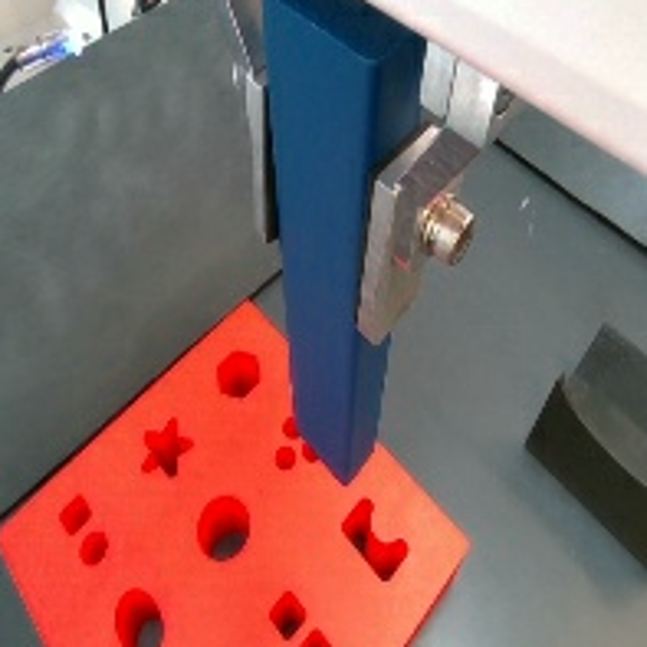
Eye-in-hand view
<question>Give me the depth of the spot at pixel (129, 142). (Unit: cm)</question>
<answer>About 43.0 centimeters from the camera.</answer>
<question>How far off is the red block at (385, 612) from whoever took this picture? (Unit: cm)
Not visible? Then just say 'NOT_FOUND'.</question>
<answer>About 31.5 centimeters from the camera.</answer>
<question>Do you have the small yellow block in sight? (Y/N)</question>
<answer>N.</answer>
